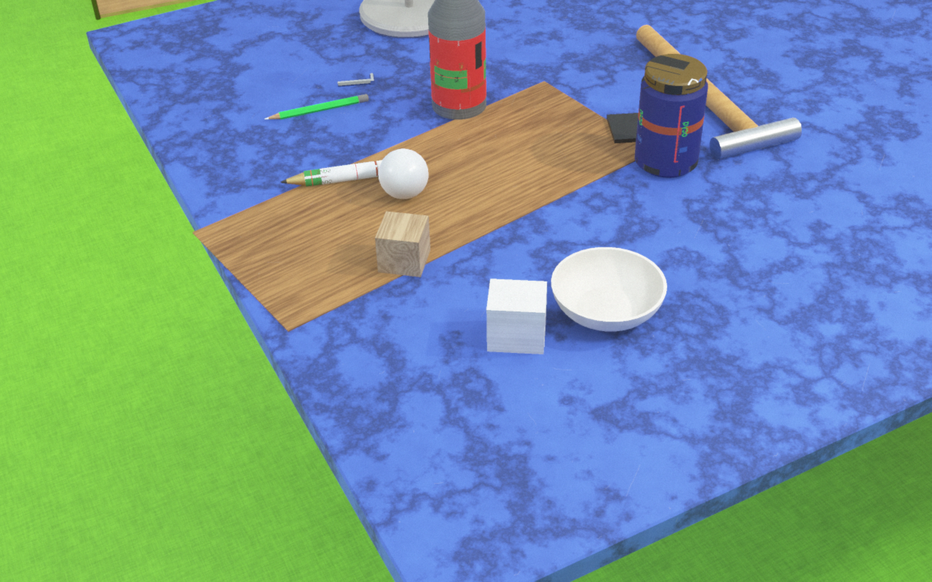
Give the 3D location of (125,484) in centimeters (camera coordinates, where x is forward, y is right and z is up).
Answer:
(184.8, -54.0, -30.7)

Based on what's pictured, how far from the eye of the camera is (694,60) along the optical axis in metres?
1.305

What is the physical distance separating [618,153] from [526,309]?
1.193ft

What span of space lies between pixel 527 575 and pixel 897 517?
40.50 inches

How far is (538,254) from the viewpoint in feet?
4.111

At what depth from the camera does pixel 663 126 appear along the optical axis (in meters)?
1.302

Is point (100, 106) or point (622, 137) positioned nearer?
point (622, 137)

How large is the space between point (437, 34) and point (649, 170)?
11.84 inches

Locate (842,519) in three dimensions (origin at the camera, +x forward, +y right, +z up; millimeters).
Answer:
(1766, 571, -347)

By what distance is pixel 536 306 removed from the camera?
110.7 centimetres

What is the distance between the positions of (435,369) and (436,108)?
0.457 metres

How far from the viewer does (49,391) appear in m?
2.008

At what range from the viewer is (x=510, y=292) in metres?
1.123

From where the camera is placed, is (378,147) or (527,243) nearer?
(527,243)

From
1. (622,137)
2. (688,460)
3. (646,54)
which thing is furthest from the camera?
(646,54)

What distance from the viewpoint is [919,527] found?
1752 millimetres

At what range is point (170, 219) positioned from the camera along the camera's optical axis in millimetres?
2375
